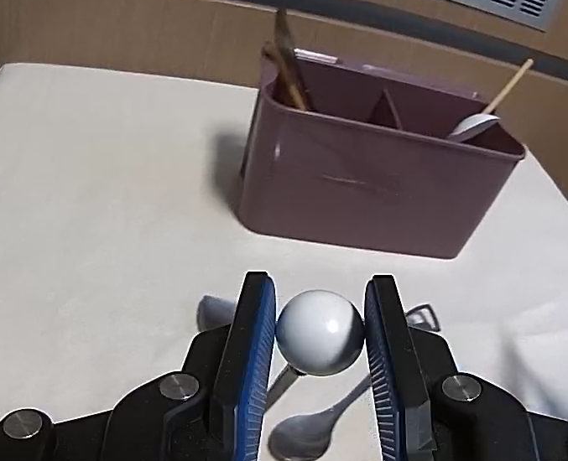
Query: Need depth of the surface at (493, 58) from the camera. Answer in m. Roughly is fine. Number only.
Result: 0.52
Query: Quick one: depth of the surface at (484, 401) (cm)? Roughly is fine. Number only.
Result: 7
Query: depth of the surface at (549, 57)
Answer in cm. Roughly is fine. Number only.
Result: 52
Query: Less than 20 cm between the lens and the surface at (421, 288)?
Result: No.
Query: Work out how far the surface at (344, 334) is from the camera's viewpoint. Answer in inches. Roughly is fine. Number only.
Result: 5
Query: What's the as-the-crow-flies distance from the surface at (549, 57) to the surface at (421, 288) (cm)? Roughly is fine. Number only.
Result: 36
